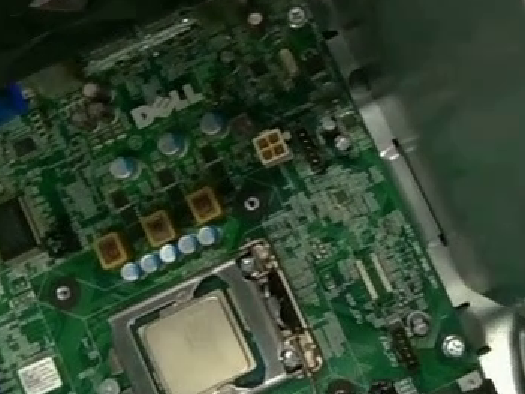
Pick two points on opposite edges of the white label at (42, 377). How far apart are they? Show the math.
Physical size ≈ 1.3 cm
Edges: (22, 386), (57, 371)
Size in the image = sqrt((57 - 22)^2 + (386 - 371)^2) = 38 px
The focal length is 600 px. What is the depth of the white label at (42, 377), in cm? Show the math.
Distance from the camera = focal length * physical size / size in the image = 600 * 1.3 / 38 = 20.5 cm
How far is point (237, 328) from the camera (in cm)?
20.6
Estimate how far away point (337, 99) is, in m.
0.218
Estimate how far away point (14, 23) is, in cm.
15.7
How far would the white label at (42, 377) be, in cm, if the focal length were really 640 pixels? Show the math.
Distance from the camera = focal length * physical size / size in the image = 640 * 1.3 / 38 = 21.9 cm
